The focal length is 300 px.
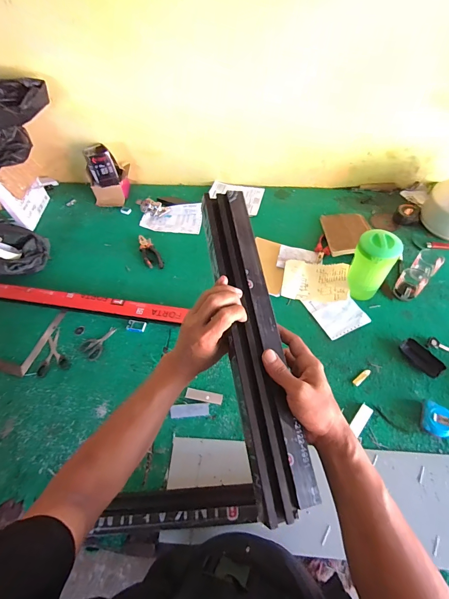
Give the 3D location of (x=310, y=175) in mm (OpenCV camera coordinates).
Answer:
(345, -498, 1221)

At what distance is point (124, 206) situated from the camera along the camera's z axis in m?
1.23

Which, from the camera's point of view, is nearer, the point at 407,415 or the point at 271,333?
the point at 271,333

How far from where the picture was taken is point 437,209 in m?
1.02

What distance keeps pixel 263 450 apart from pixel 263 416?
37 millimetres

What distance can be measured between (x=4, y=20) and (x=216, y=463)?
1400 mm

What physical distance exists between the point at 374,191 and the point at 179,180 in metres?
0.81

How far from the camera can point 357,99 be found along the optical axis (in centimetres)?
100.8

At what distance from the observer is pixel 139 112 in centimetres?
112.3

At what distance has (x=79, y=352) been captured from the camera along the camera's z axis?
87.7cm

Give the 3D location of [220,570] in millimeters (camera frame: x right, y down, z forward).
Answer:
(-5, 307, 345)

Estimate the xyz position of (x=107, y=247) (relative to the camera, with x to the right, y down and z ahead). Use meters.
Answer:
(-0.437, -0.193, 1.134)

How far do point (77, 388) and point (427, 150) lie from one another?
4.576 ft

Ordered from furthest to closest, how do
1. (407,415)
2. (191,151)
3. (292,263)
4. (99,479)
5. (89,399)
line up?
(191,151) → (292,263) → (89,399) → (407,415) → (99,479)

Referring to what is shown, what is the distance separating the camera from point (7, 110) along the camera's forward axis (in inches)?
36.54

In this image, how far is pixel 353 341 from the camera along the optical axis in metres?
0.86

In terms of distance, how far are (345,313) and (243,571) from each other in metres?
0.70

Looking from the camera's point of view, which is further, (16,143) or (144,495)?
(16,143)

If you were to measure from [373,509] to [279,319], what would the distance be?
619mm

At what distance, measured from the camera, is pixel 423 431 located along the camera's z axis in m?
0.72

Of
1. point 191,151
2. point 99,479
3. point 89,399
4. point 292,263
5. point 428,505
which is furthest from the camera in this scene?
point 191,151

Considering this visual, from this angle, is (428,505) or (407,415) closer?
(428,505)

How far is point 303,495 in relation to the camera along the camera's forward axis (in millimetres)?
351
